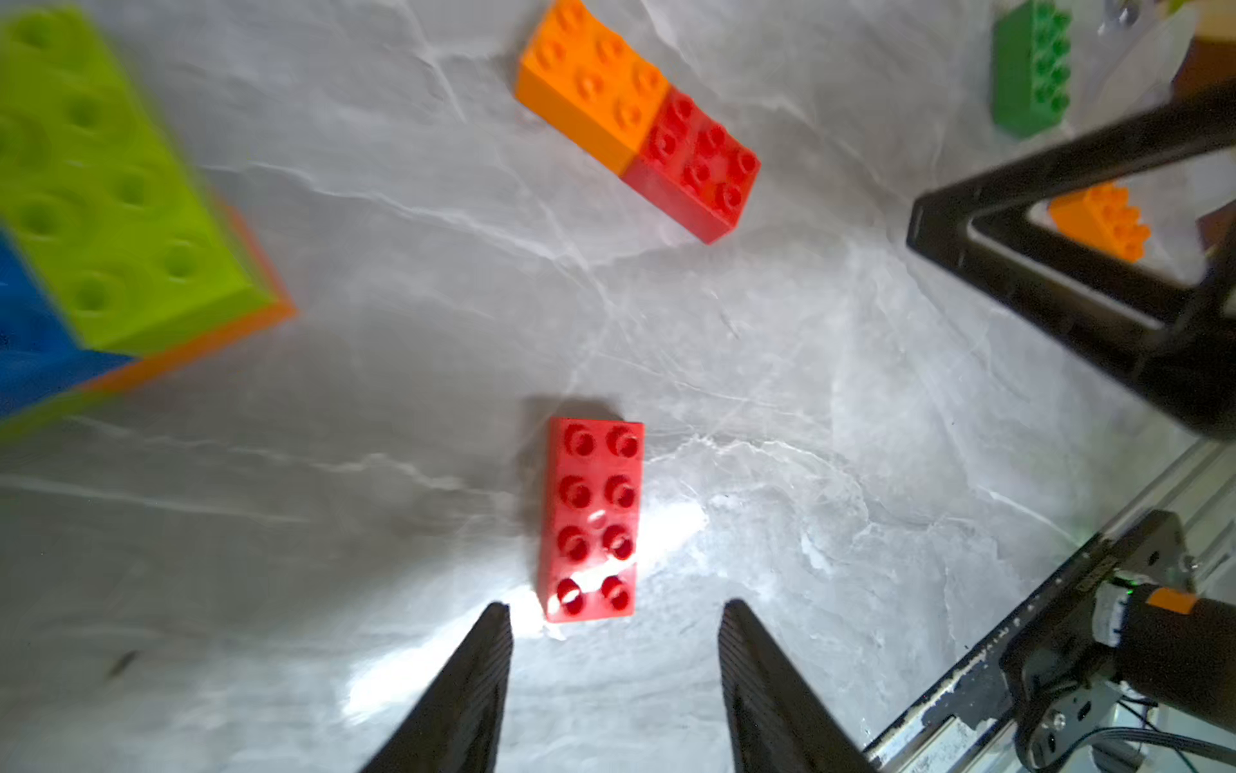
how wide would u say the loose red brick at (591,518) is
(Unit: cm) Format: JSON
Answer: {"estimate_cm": 3.4}
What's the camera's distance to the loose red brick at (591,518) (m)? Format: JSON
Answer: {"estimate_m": 0.149}
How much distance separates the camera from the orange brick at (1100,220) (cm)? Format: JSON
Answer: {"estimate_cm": 27.3}
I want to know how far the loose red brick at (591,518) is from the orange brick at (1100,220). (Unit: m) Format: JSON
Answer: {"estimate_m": 0.365}
